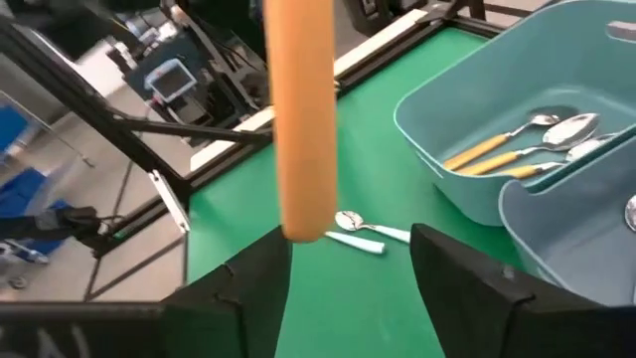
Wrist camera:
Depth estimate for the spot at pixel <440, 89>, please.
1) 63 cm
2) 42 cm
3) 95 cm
2) 42 cm
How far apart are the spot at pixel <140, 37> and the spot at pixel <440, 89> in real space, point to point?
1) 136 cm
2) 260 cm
2) 260 cm
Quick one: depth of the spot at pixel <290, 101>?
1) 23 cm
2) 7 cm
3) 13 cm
2) 7 cm
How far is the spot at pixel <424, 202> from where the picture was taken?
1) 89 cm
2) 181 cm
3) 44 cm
3) 44 cm
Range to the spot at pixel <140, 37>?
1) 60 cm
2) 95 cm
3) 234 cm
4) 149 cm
3) 234 cm
